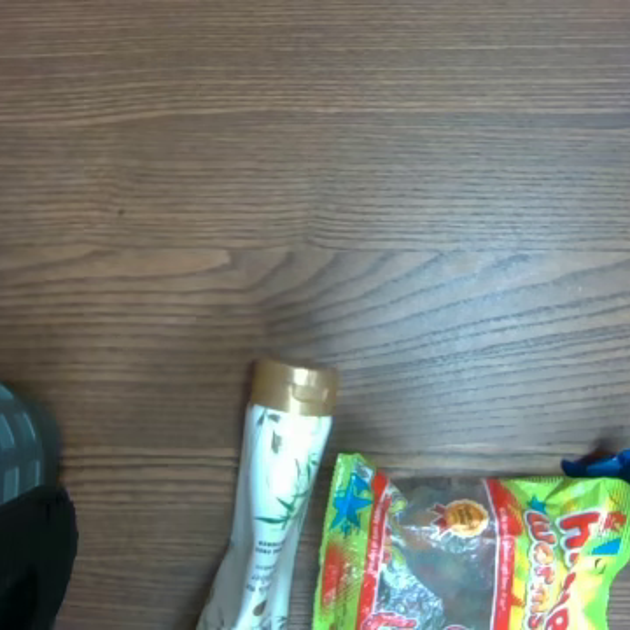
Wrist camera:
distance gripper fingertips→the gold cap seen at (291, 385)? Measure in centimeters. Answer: 21.1 cm
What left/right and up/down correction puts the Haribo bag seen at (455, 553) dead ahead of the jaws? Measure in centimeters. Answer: Right 4.8 cm, down 17.8 cm
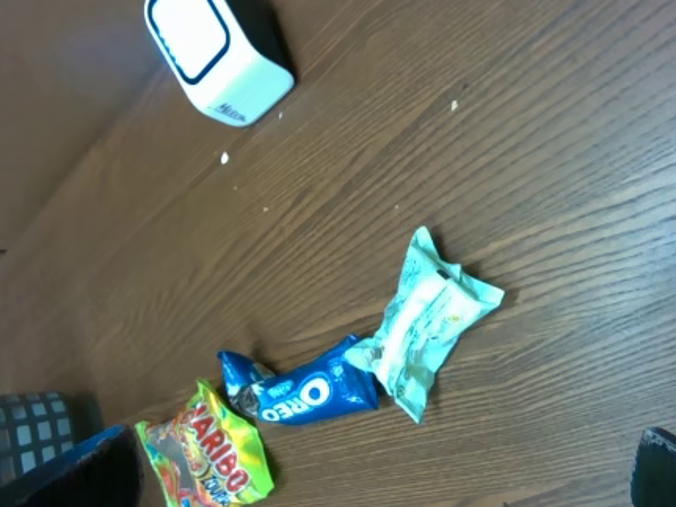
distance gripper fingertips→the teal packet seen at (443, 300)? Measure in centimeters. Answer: 24.6 cm
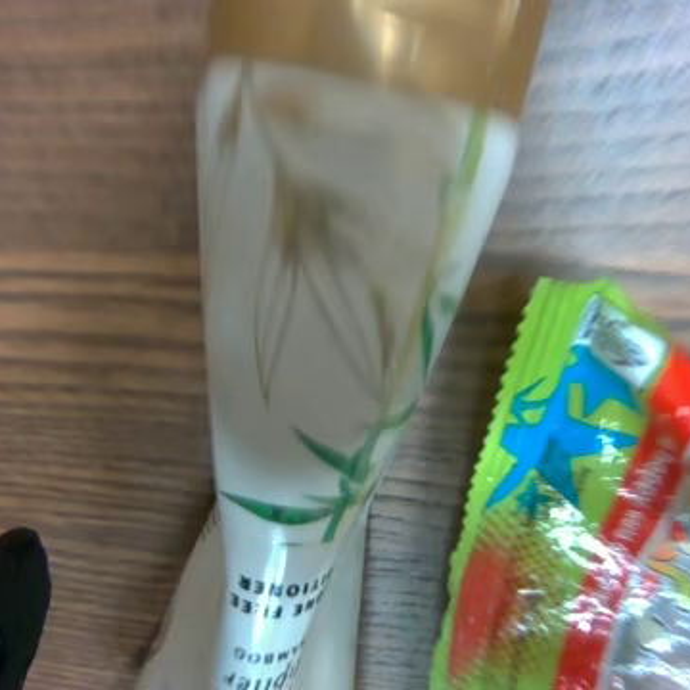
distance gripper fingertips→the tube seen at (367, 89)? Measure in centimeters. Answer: 6.8 cm
